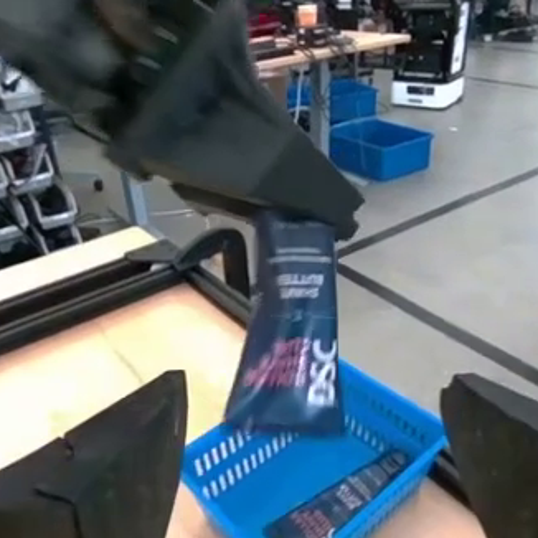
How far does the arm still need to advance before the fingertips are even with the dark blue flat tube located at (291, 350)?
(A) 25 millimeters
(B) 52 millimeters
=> B
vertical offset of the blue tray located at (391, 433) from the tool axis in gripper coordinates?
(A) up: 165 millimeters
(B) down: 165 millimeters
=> B
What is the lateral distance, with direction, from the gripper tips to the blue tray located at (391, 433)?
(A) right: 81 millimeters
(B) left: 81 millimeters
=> A
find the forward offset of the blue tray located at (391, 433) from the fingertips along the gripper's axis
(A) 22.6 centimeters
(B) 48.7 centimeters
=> A
